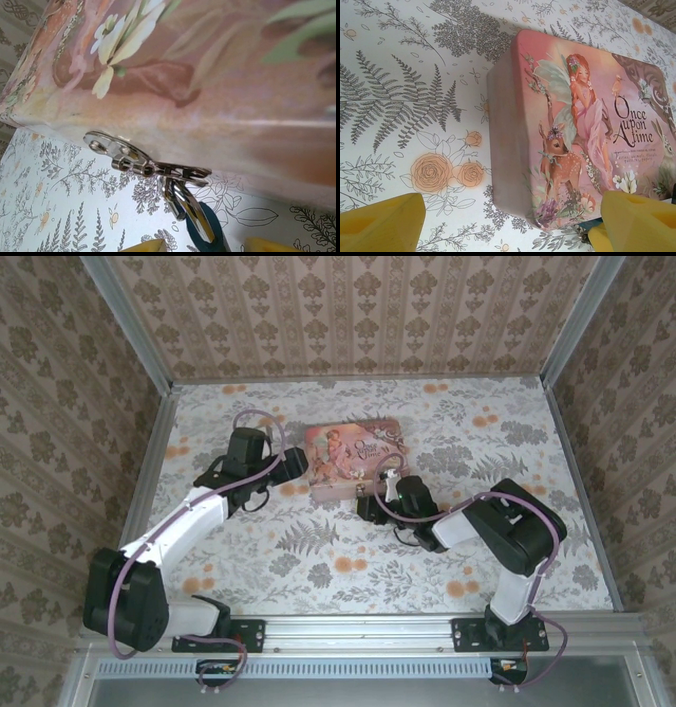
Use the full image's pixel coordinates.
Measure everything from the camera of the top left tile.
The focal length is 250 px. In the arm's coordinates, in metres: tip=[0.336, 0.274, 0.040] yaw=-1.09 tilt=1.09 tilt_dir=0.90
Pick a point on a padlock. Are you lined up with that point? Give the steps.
Padlock: pixel (213, 247)
Going straight down, the gripper lands at: (205, 249)
Gap right in the picture ~ 0.010 m
Gap up in the picture ~ -0.001 m
Picture right, in the arm's axes = (cos(yaw), sin(yaw)) = (cos(-1.09), sin(-1.09)) = (0.462, -0.887)
Picture up, in the arm's axes = (-sin(yaw), cos(yaw)) = (0.887, 0.462)
Move = gap right * picture right + gap up * picture up = 0.010 * (0.462, -0.887) + (-0.001) * (0.887, 0.462) = (0.004, -0.009) m
Goal = tip + move = (0.336, 0.274) + (0.004, -0.009) = (0.340, 0.265) m
Length of the move = sqrt(0.004**2 + (-0.009)**2) = 0.010 m
Lined up (within 0.02 m)? 0.010 < 0.02, so yes
